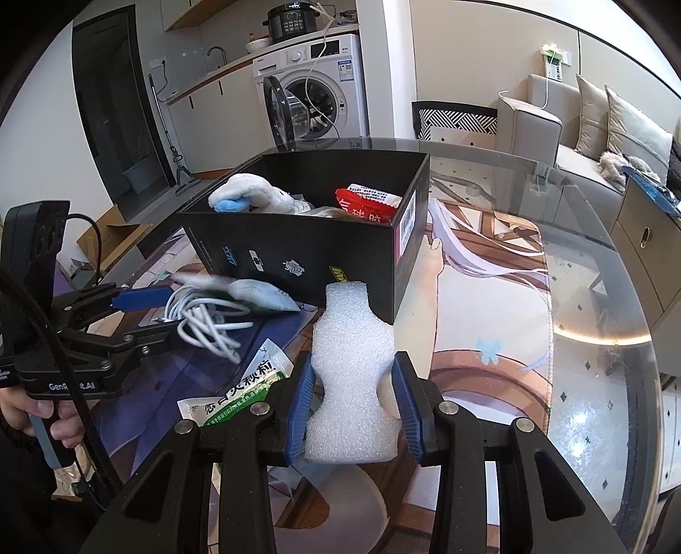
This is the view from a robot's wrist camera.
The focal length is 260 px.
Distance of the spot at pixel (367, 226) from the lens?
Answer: 4.6 in.
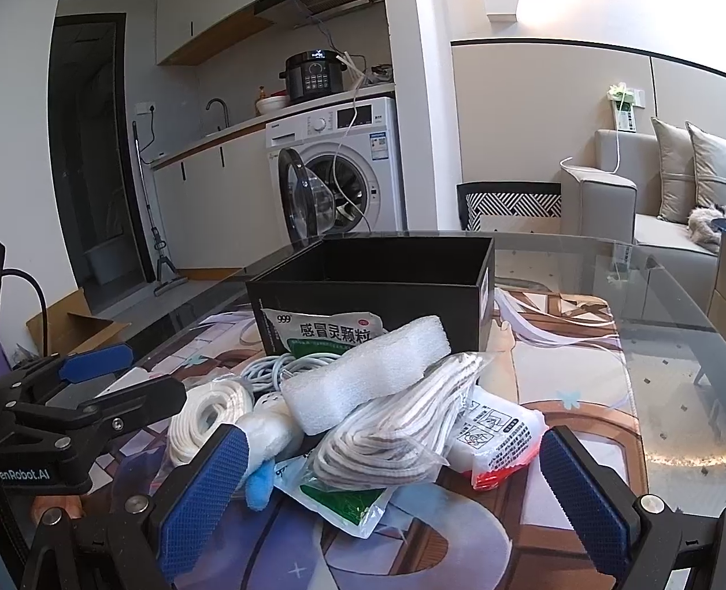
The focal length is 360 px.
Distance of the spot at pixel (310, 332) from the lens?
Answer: 9.0 in.
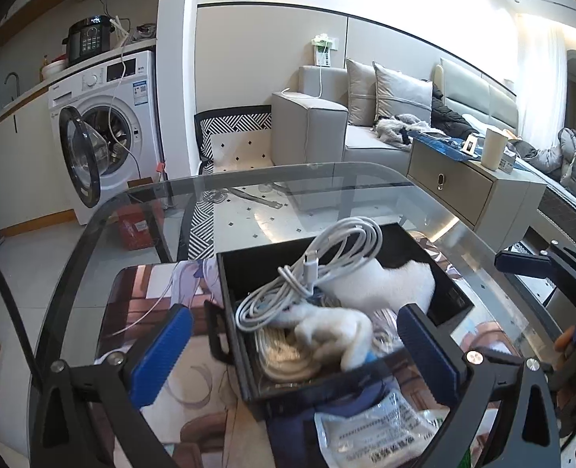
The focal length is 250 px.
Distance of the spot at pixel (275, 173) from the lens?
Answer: 20.6 in.
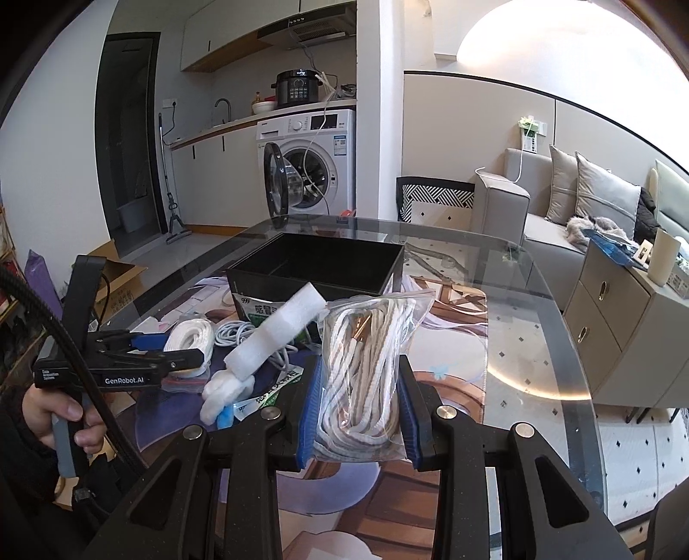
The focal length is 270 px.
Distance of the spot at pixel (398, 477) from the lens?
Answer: 6.1 in.
